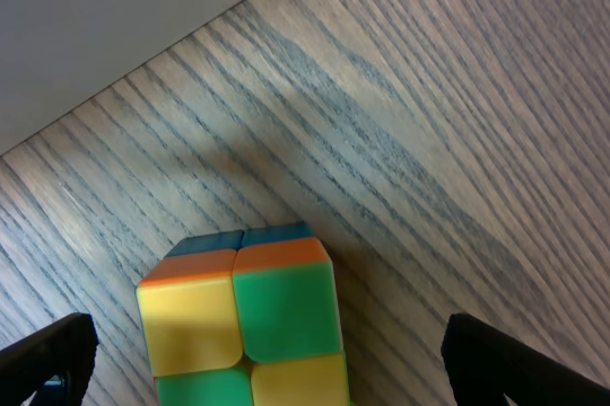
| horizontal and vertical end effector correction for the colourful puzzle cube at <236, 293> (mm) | left by 7, up by 13 |
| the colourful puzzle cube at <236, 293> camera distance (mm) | 89 |
